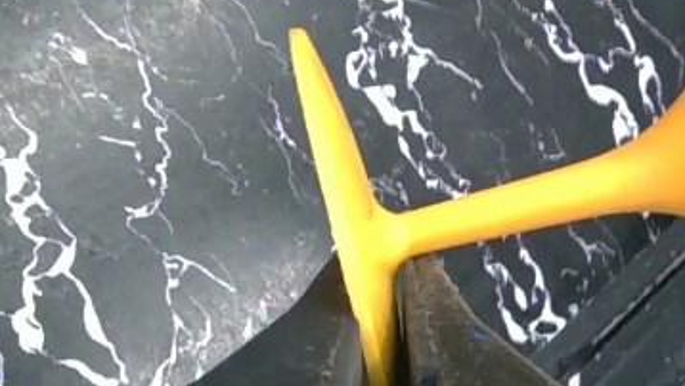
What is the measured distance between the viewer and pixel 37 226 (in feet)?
1.294

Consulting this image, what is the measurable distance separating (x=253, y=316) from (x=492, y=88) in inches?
7.95

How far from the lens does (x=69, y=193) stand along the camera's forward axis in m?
0.401

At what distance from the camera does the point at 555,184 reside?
0.139 m

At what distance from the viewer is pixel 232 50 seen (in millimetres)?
438

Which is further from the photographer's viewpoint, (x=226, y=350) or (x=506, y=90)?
(x=506, y=90)

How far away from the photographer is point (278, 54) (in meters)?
0.449

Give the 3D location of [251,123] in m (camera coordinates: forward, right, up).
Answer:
(0.441, -0.047, 0.037)

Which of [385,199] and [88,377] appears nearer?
[88,377]

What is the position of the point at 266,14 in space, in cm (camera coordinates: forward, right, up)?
(44.8, -4.0, 9.7)

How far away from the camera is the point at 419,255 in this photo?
13.7cm

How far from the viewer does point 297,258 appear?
44.7 cm

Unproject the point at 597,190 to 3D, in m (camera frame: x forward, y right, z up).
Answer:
(0.138, 0.043, 0.001)

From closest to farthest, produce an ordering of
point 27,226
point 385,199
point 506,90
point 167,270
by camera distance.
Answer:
point 27,226, point 167,270, point 385,199, point 506,90

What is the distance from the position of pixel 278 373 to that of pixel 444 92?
416mm

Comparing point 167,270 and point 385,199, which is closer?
point 167,270

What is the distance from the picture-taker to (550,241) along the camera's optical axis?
51.8 centimetres

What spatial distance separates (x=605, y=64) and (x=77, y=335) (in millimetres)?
370

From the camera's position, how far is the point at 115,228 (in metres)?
0.409

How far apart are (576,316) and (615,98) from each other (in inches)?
5.88

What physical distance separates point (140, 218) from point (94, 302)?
4.5 cm

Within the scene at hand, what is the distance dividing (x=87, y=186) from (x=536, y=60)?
0.286 meters

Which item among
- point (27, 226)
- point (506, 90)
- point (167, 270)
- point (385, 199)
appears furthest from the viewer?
point (506, 90)
